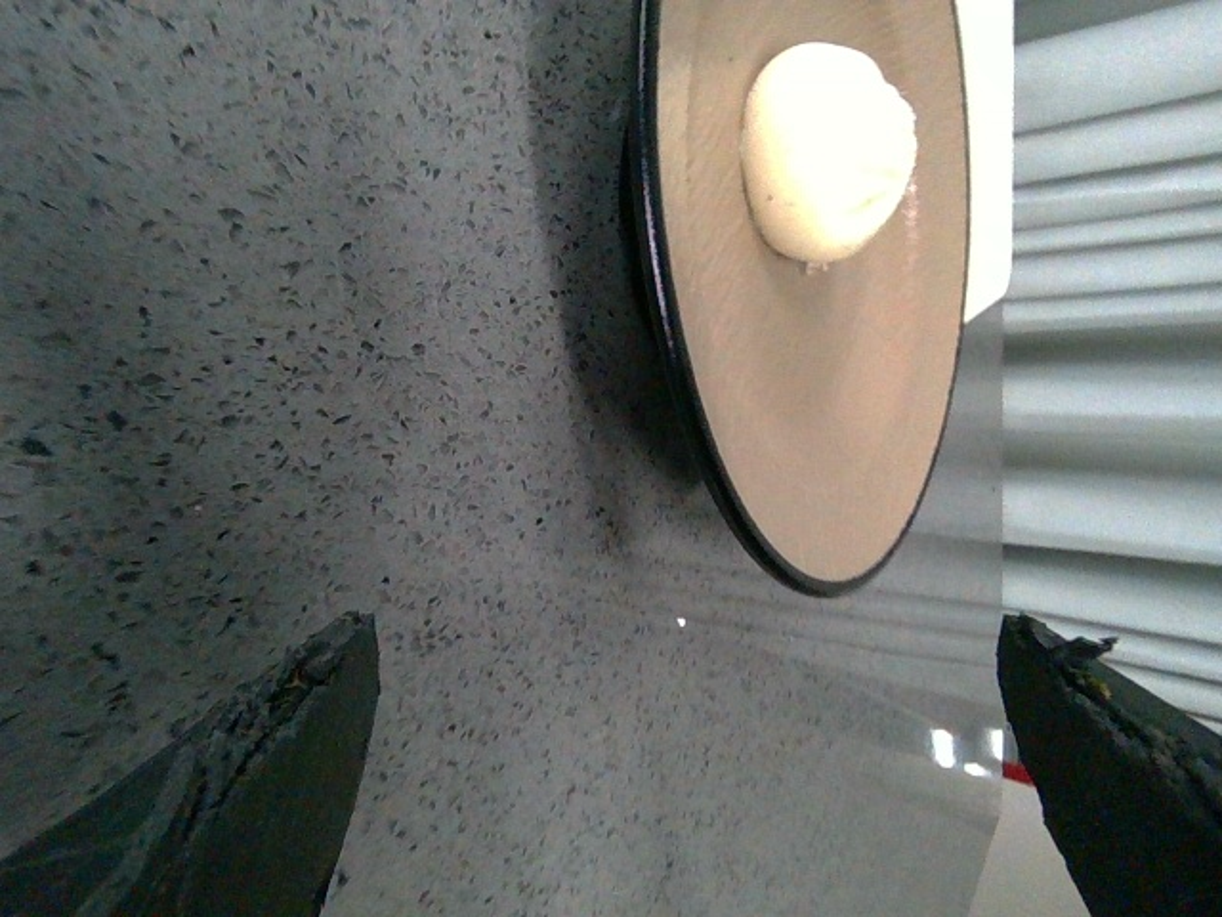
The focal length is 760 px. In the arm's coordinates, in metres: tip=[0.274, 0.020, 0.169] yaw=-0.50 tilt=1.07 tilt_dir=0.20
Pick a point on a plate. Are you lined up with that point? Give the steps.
Plate: pixel (812, 381)
Where the gripper would land if lowered straight down: (338, 599)
Error right in the image ≈ 0.151 m
Error up in the image ≈ 0.062 m
Image right, in the arm's axes = (cos(yaw), sin(yaw)) = (cos(-0.50), sin(-0.50)) = (0.878, -0.479)
Image up, in the arm's axes = (-sin(yaw), cos(yaw)) = (0.479, 0.878)
Move = error right · image right + error up · image up = 0.151 · (0.878, -0.479) + 0.062 · (0.479, 0.878) = (0.162, -0.018) m
Goal = tip + move = (0.274, 0.020) + (0.162, -0.018) = (0.436, 0.002) m
Distance to move = √(0.162² + (-0.018)²) = 0.163 m
Lined up (within 0.02 m)? 0.163 ≥ 0.02, so no
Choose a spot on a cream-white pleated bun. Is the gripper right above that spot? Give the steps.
Cream-white pleated bun: pixel (829, 128)
Where the gripper would land if lowered straight down: (338, 599)
Error right in the image ≈ 0.092 m
Error up in the image ≈ 0.114 m
Image right, in the arm's axes = (cos(yaw), sin(yaw)) = (cos(-0.50), sin(-0.50)) = (0.878, -0.479)
Image up, in the arm's axes = (-sin(yaw), cos(yaw)) = (0.479, 0.878)
Move = error right · image right + error up · image up = 0.092 · (0.878, -0.479) + 0.114 · (0.479, 0.878) = (0.135, 0.056) m
Goal = tip + move = (0.274, 0.020) + (0.135, 0.056) = (0.409, 0.076) m
Distance to move = √(0.135² + 0.056²) = 0.146 m
Lined up (within 0.02 m)? 0.146 ≥ 0.02, so no
